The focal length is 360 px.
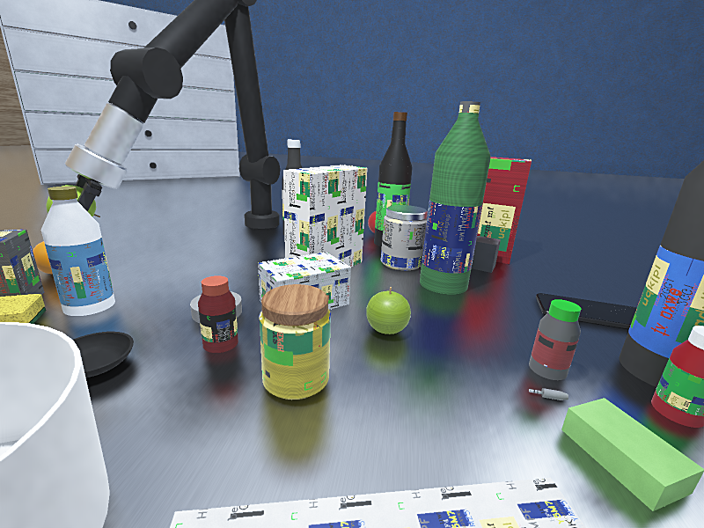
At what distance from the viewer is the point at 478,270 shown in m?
0.75

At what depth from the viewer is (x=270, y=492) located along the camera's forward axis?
27.8 centimetres

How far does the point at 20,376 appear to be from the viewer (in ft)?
0.94

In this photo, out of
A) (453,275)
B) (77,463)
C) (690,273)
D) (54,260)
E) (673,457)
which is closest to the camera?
(77,463)

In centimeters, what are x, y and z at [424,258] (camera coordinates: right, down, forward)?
(13.0, -1.0, 64.5)

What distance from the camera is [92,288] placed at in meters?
0.51

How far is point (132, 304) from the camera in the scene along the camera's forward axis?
54.7 cm

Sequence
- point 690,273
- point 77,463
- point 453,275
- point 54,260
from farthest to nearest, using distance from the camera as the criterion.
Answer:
point 453,275 → point 54,260 → point 690,273 → point 77,463

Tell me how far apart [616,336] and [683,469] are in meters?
0.28

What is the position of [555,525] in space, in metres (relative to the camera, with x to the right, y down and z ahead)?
(0.149, 0.192, 0.264)

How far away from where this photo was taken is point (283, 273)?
0.52m

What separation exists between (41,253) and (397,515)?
677 millimetres

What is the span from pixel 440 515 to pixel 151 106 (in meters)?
0.67

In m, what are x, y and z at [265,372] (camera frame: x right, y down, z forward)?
(-0.089, 0.111, 0.369)

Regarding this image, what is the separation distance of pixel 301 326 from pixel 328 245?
1.058ft

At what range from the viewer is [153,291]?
589mm

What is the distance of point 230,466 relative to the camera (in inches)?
11.70

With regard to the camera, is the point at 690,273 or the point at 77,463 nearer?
the point at 77,463

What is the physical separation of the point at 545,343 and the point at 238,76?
0.81 metres

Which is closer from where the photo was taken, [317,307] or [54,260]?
[317,307]

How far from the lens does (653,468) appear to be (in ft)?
0.93

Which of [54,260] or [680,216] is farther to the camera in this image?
[54,260]

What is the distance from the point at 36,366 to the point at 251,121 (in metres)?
0.71
